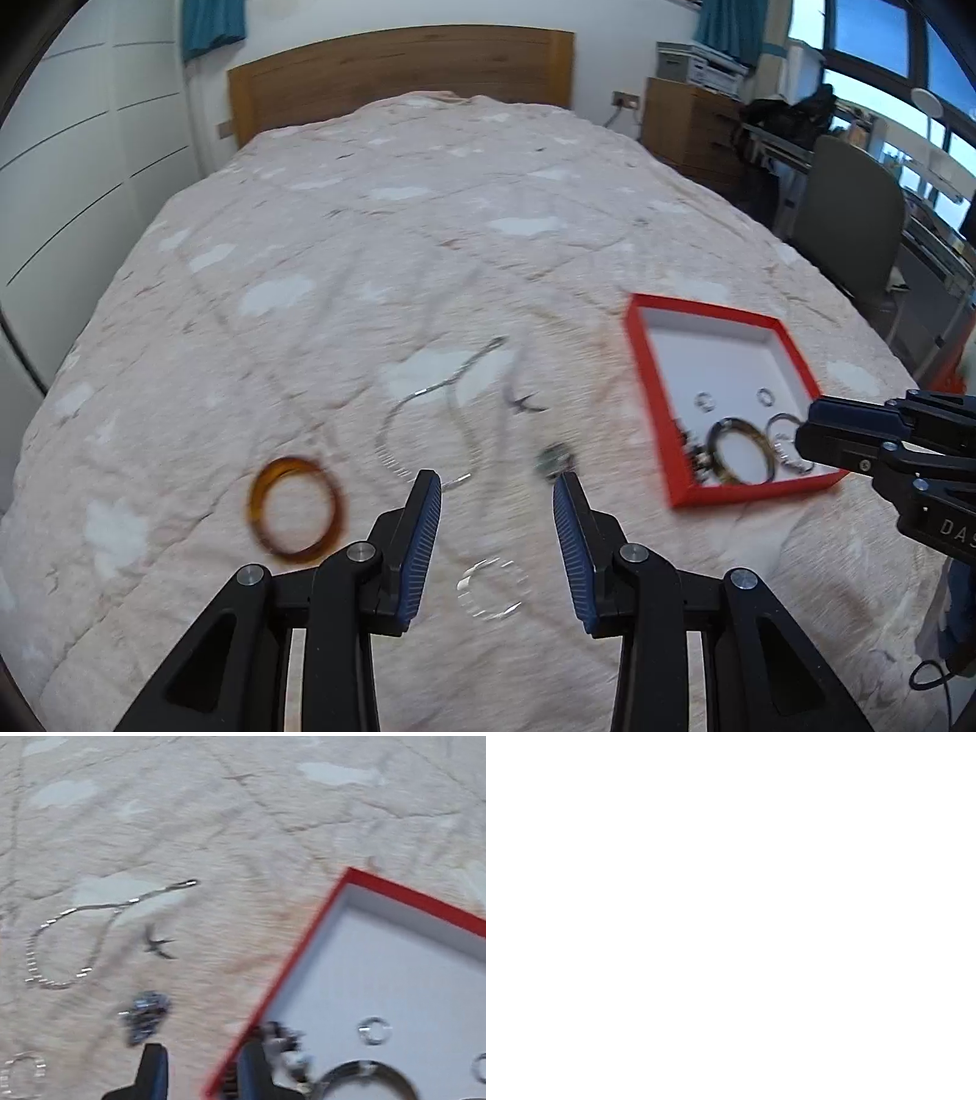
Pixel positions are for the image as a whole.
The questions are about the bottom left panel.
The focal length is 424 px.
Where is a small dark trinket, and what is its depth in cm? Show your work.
Position in the image: (145, 1012)
Edges: (127, 1032), (166, 995)
Apparent size = √((166 - 127)² + (1032 - 995)²) = 54 px
True size ≈ 3.8 cm
Distance = focal length × true size / apparent size = 424 × 3.8 / 54 = 29.8 cm
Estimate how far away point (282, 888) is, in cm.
34.8
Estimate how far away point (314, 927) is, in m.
0.283
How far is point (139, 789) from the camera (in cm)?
50.5
